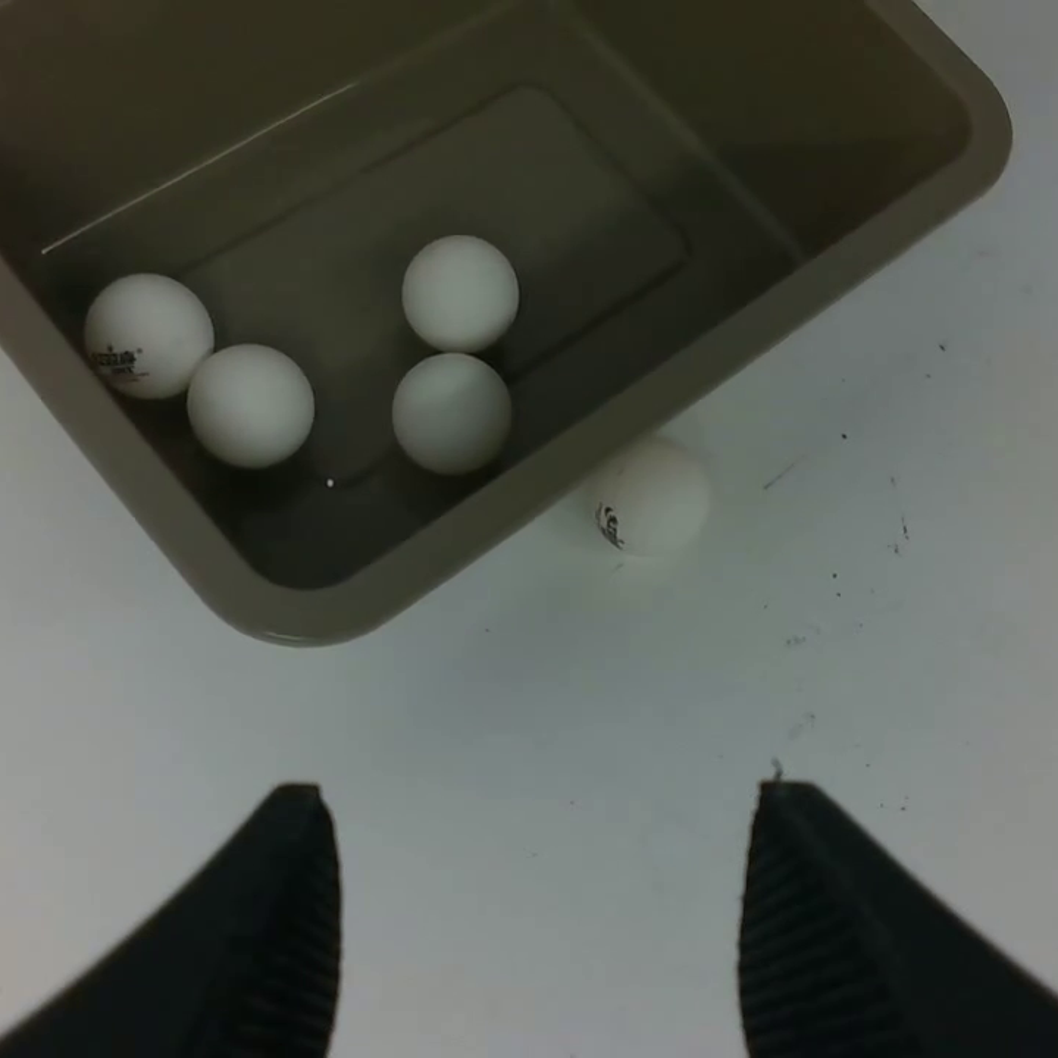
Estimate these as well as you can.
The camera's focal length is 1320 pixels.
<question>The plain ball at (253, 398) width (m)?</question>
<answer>0.040 metres</answer>
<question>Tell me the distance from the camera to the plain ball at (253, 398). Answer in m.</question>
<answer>0.417 metres</answer>
